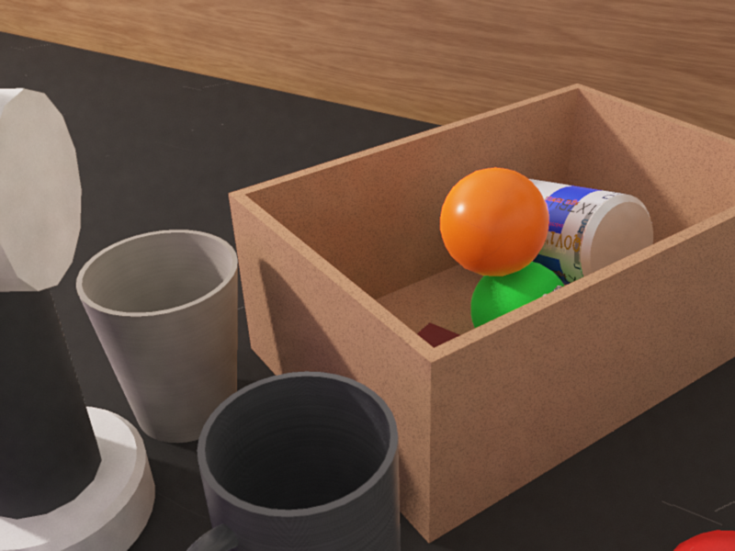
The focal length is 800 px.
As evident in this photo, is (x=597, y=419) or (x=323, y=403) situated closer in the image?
(x=323, y=403)

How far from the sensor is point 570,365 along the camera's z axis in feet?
1.348

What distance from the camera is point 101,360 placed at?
1.787 feet

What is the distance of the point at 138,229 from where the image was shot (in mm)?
696

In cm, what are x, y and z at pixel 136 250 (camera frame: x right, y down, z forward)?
(-13.9, -1.5, 47.8)

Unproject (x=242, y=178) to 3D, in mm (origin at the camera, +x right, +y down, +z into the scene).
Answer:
(-122, -94, 772)

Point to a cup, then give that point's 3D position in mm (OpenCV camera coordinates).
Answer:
(172,344), at (-104, 37, 425)

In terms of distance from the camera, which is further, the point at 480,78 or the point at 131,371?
the point at 480,78

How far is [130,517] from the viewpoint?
0.405m

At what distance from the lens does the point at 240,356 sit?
543mm

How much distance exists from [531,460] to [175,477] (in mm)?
200

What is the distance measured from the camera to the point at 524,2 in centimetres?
81.1

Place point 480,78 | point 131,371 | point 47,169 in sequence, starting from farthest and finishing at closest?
point 480,78 → point 131,371 → point 47,169

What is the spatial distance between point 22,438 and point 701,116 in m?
0.667

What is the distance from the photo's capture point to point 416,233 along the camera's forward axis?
1.910ft

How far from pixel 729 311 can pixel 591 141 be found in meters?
0.187

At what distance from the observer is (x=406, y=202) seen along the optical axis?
56.2 centimetres

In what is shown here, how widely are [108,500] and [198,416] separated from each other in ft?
0.268
